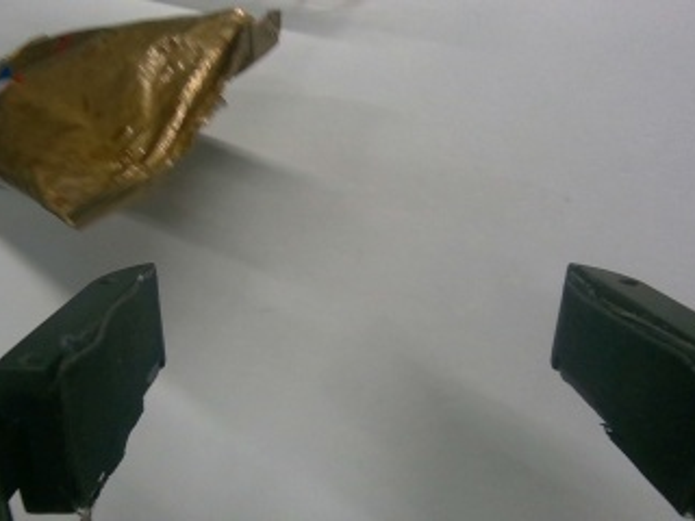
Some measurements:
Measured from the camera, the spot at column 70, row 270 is one hundred seventy-one millimetres away.
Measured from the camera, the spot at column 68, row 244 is one hundred seventy-seven millimetres away.
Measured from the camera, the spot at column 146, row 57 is one hundred forty-five millimetres away.
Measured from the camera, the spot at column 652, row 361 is seventy-two millimetres away.
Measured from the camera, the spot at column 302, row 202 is one hundred seventy-eight millimetres away.
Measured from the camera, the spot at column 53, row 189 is one hundred thirty-seven millimetres away.
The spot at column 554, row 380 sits one hundred thirty-nine millimetres from the camera.
